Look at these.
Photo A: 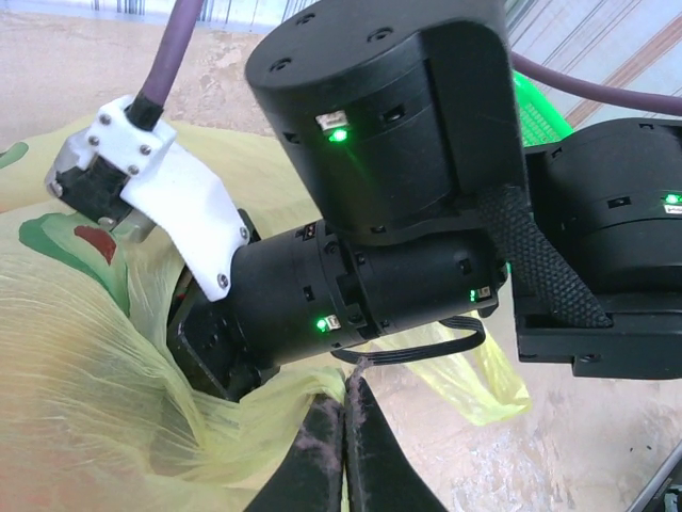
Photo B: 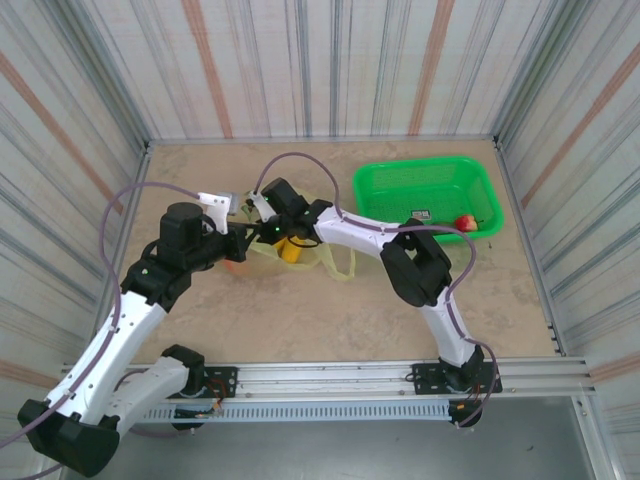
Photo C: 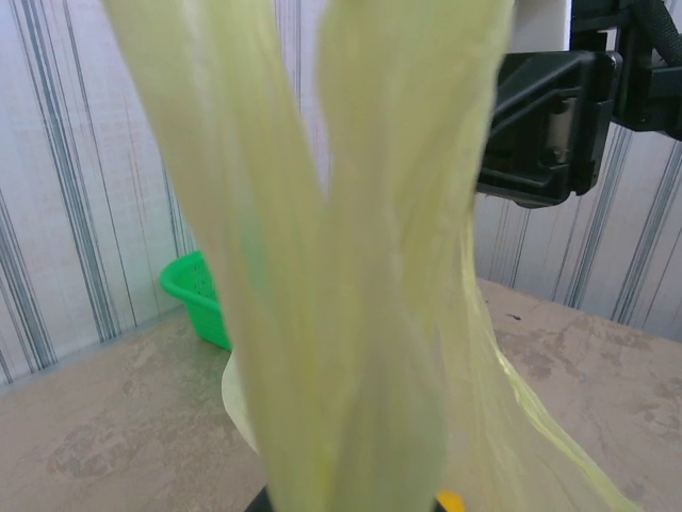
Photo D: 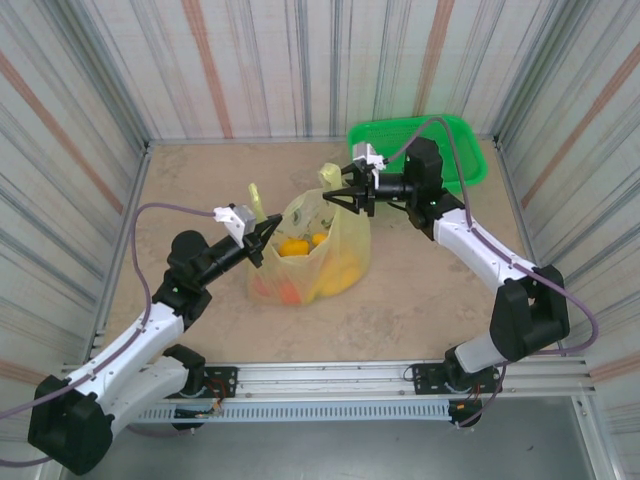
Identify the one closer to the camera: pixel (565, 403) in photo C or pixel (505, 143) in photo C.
pixel (505, 143) in photo C
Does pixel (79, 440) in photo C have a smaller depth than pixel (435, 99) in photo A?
no
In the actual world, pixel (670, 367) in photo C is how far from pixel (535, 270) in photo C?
10.0 inches
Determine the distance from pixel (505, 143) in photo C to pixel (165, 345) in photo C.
20.2 inches
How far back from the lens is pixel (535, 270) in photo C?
29.7 inches
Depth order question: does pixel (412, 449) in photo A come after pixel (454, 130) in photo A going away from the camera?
yes
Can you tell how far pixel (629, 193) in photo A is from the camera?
5.2 inches
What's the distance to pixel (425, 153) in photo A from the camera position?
4.5 inches
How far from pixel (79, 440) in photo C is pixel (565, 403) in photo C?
20.9 inches
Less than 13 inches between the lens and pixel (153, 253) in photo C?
no
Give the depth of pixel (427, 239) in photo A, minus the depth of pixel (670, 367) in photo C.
-15.7 inches
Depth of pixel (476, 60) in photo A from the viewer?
3.7 inches
